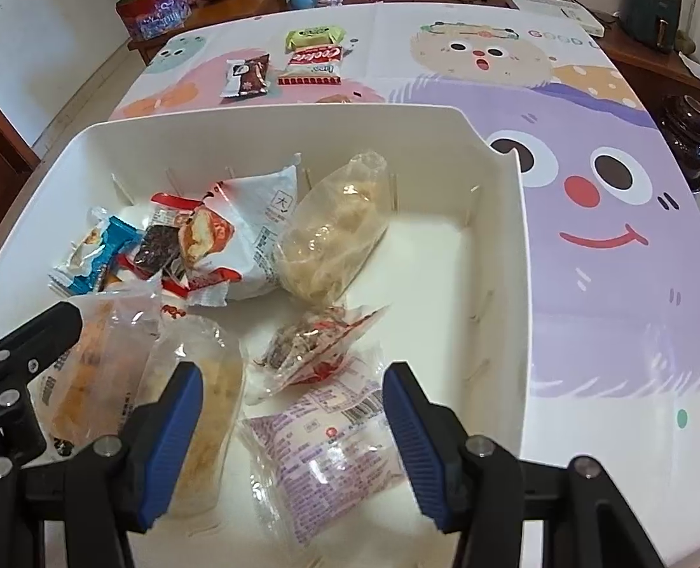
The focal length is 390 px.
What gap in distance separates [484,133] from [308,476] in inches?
11.58

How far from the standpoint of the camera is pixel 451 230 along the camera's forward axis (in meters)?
0.258

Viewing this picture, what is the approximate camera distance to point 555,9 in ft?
3.175

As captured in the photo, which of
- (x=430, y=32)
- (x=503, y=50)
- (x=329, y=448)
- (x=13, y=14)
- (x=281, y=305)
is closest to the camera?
(x=329, y=448)

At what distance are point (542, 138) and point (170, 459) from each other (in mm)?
351

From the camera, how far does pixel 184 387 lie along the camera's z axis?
0.328 feet

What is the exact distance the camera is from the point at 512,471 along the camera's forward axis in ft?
0.232

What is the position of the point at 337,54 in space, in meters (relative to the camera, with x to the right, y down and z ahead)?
(-0.006, -0.245, 0.367)

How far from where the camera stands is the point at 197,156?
0.256 metres

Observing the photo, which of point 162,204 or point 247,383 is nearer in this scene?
point 247,383

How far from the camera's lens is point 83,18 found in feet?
5.241

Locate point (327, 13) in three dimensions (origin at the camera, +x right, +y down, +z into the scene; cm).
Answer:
(-1.8, -39.3, 46.7)

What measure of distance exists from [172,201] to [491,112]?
0.970ft

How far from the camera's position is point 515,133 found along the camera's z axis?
11.96 inches

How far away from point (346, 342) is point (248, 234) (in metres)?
0.080

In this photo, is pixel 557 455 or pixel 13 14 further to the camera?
pixel 13 14

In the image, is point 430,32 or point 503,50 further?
point 430,32

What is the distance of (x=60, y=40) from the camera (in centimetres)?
149.5

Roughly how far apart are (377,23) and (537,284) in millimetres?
403

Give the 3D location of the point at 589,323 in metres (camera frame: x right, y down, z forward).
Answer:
(0.157, 0.026, 0.217)

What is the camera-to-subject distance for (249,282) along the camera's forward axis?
193 mm

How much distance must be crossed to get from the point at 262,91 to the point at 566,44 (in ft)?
1.315

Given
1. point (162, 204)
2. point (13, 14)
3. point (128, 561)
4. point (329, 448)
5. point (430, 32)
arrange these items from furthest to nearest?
point (13, 14) → point (430, 32) → point (162, 204) → point (329, 448) → point (128, 561)
